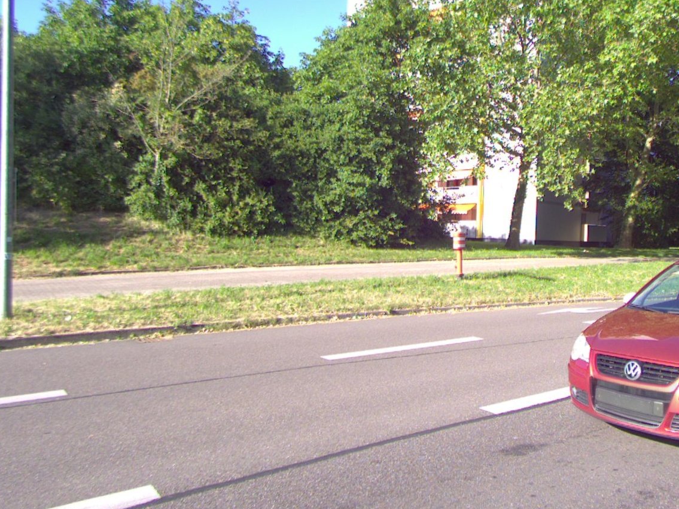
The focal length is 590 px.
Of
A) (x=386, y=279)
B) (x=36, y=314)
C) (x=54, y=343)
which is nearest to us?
(x=54, y=343)

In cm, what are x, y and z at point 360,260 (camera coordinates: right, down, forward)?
(74, 20, 2005)

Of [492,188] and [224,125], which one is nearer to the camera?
[224,125]

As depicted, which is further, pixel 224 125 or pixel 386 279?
pixel 224 125

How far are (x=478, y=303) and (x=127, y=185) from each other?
1288 centimetres

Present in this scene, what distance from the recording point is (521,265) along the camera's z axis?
1951 cm

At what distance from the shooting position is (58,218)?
18980mm

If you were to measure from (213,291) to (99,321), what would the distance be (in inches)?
113

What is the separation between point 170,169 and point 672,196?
103ft

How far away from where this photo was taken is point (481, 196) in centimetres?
4706

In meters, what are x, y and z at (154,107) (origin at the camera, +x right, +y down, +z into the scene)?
(-6.28, -4.87, 21.16)

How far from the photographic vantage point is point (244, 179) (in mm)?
20895

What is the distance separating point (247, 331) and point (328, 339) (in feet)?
5.23

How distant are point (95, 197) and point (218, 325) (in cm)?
1192

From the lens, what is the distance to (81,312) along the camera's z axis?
33.0 ft

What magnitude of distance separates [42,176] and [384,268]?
1082 centimetres

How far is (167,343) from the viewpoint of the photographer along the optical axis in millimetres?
8915

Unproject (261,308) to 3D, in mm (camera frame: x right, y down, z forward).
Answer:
(-1400, 945, 11193)

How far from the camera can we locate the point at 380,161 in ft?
74.6

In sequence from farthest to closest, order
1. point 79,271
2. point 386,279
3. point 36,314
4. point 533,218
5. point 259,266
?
point 533,218, point 259,266, point 79,271, point 386,279, point 36,314

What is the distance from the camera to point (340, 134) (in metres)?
22.8

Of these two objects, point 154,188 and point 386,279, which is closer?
point 386,279

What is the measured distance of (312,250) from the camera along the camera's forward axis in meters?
20.5
